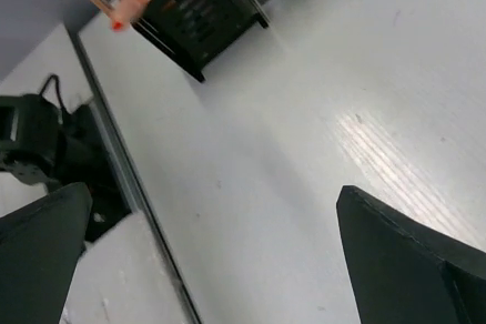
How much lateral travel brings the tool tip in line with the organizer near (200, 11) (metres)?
0.027 m to the left
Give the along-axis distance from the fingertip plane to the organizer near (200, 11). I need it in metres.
0.326 m
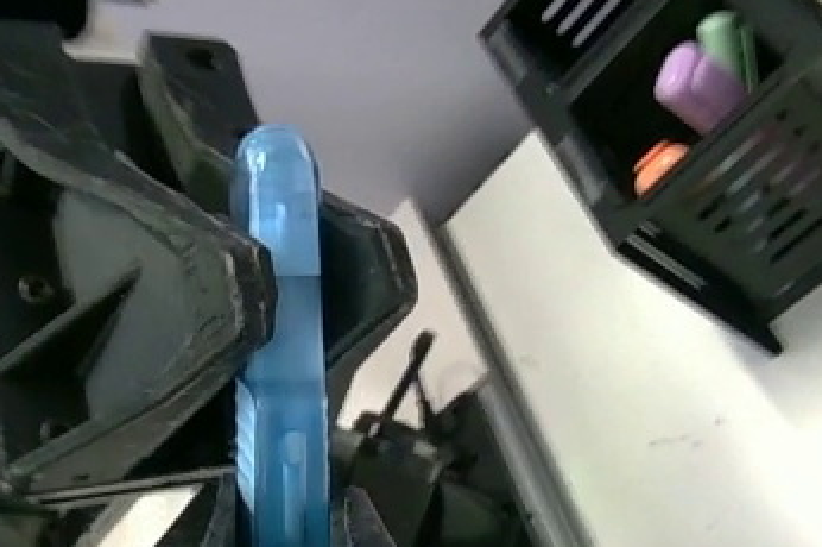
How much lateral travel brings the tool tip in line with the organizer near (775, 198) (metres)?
0.190 m to the right
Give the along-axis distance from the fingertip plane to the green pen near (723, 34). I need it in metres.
0.273 m
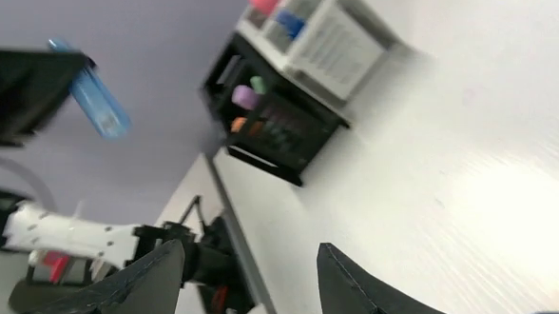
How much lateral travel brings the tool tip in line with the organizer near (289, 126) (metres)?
0.037 m to the right
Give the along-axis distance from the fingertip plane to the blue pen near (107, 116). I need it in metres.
0.156 m
